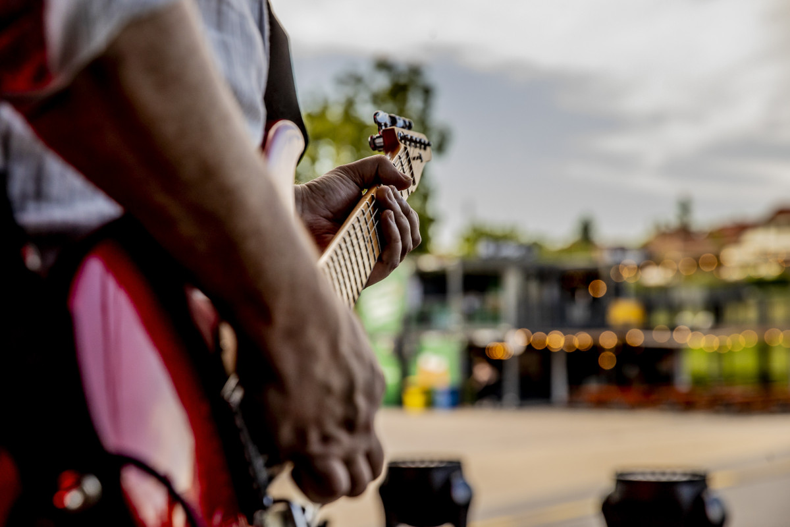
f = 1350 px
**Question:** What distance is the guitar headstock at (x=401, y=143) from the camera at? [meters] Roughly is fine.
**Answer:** Roughly 1.41m from the viewpoint.

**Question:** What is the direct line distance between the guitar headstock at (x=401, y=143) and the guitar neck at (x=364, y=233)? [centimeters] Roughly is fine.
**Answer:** Approximately 18cm.

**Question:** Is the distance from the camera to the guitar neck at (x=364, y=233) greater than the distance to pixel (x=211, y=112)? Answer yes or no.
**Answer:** Yes.

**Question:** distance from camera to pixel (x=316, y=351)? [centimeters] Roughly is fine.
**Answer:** 100cm.

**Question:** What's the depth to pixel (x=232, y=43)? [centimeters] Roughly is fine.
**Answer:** Estimated at 113cm.

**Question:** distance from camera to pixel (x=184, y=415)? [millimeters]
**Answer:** I'd say 1006mm.

